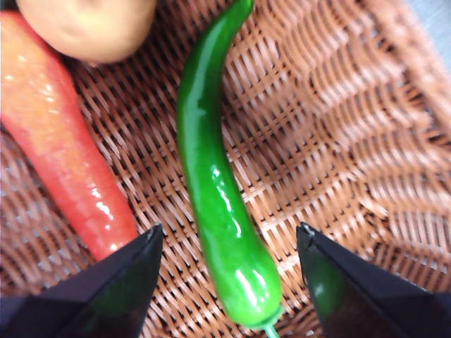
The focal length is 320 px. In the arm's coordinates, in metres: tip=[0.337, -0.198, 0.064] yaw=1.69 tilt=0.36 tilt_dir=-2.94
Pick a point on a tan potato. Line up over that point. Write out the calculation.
Tan potato: pixel (89, 24)
Where the gripper would land: (231, 228)
Gap right in the image ~ -0.053 m
Gap up in the image ~ 0.082 m
Image right, in the arm's axes = (cos(yaw), sin(yaw)) = (cos(1.69), sin(1.69)) = (-0.119, 0.993)
Image up, in the arm's axes = (-sin(yaw), cos(yaw)) = (-0.993, -0.119)
Move = gap right * image right + gap up * image up = -0.053 * (-0.119, 0.993) + 0.082 * (-0.993, -0.119) = (-0.075, -0.062) m
Target = tip + move = (0.337, -0.198) + (-0.075, -0.062) = (0.262, -0.260) m
Distance to move = sqrt((-0.075)**2 + (-0.062)**2) = 0.097 m
Lined up before the move (within 0.02 m)? 0.097 >= 0.02, so no
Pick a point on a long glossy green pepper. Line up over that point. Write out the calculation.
Long glossy green pepper: pixel (215, 189)
Where the gripper would land: (231, 228)
Gap right in the image ~ -0.007 m
Gap up in the image ~ 0.017 m
Image right, in the arm's axes = (cos(yaw), sin(yaw)) = (cos(1.69), sin(1.69)) = (-0.119, 0.993)
Image up, in the arm's axes = (-sin(yaw), cos(yaw)) = (-0.993, -0.119)
Move = gap right * image right + gap up * image up = -0.007 * (-0.119, 0.993) + 0.017 * (-0.993, -0.119) = (-0.016, -0.009) m
Target = tip + move = (0.337, -0.198) + (-0.016, -0.009) = (0.321, -0.207) m
Distance to move = sqrt((-0.016)**2 + (-0.009)**2) = 0.018 m
Lined up before the move (within 0.02 m)? 0.018 < 0.02, so yes
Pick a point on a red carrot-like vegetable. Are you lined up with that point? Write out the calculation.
Red carrot-like vegetable: pixel (60, 148)
Where the gripper would land: (231, 228)
Gap right in the image ~ -0.074 m
Gap up in the image ~ 0.037 m
Image right, in the arm's axes = (cos(yaw), sin(yaw)) = (cos(1.69), sin(1.69)) = (-0.119, 0.993)
Image up, in the arm's axes = (-sin(yaw), cos(yaw)) = (-0.993, -0.119)
Move = gap right * image right + gap up * image up = -0.074 * (-0.119, 0.993) + 0.037 * (-0.993, -0.119) = (-0.028, -0.078) m
Target = tip + move = (0.337, -0.198) + (-0.028, -0.078) = (0.309, -0.276) m
Distance to move = sqrt((-0.028)**2 + (-0.078)**2) = 0.083 m
Lined up (within 0.02 m)? 0.083 >= 0.02, so no
